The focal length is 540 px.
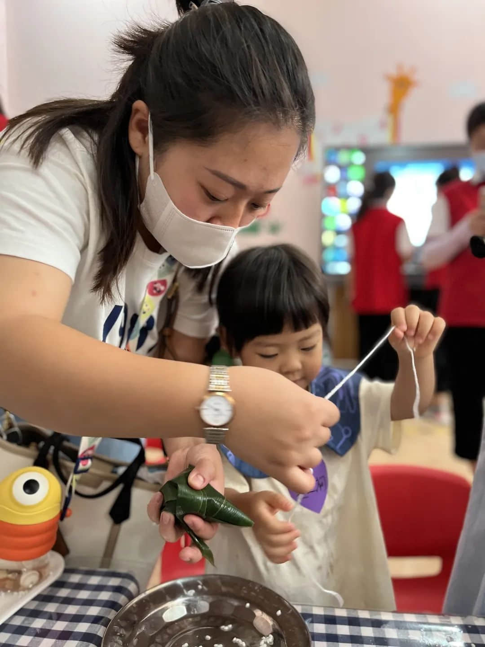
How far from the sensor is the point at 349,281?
11.1ft

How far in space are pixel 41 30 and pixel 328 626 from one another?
962 millimetres

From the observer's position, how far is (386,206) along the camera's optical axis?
3.02 metres

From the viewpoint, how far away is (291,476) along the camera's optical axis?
1.64 ft

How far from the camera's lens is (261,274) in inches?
37.1

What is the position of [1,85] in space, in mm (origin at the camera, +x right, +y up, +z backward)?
(-400, 396, -895)

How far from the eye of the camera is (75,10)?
86 centimetres

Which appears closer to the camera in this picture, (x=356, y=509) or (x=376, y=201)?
(x=356, y=509)

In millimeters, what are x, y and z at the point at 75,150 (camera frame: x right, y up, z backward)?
(-213, 221, -688)

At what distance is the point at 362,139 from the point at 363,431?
3063 mm

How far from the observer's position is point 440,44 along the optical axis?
134 inches

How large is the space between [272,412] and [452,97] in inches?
143

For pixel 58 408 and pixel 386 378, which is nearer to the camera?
pixel 58 408

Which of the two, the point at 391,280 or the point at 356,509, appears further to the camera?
the point at 391,280

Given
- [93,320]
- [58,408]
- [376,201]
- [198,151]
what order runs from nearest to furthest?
1. [58,408]
2. [198,151]
3. [93,320]
4. [376,201]

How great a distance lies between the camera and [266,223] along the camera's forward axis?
3643 mm

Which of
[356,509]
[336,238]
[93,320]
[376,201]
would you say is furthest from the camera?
[336,238]

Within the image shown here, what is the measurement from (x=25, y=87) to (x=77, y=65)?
103 mm

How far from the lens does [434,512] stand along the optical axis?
1164 millimetres

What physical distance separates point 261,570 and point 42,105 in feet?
2.57

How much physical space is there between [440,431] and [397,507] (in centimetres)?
189

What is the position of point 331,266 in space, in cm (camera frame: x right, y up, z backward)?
(61, 39, -368)

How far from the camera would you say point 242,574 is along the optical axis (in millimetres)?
896
